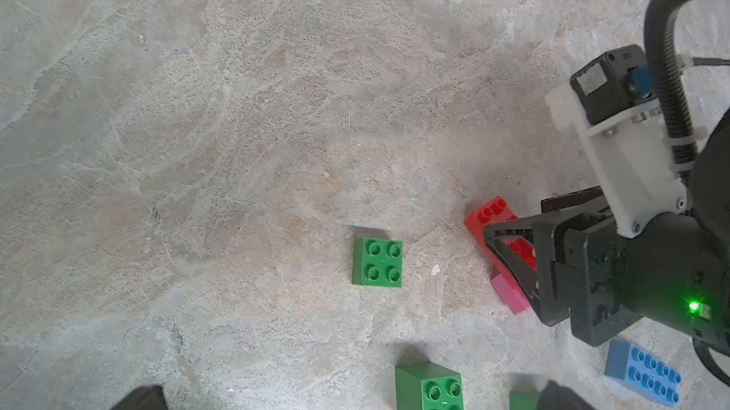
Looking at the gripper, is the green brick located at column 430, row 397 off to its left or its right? right
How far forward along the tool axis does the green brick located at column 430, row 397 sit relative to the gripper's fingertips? ~11.3 centimeters
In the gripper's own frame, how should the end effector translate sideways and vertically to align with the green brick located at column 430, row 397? 5.3 centimeters right, then 15.5 centimeters down
